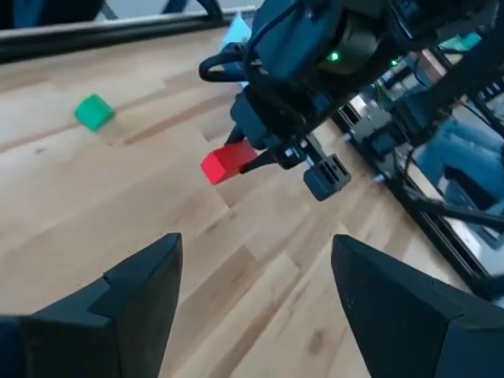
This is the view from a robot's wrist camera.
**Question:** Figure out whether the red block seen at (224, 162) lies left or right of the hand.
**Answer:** left

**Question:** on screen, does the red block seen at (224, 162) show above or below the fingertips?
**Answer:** above

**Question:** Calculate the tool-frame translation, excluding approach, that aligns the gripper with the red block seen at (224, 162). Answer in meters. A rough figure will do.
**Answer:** 0.02m left; 0.04m down

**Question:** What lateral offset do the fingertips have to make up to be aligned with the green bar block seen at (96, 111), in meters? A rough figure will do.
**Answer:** 0.16m left

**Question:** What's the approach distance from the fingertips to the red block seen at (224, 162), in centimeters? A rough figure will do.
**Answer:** 25cm

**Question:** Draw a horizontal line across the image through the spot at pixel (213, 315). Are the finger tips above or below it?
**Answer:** above

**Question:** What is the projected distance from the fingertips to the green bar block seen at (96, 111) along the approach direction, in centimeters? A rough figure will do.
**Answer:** 29cm

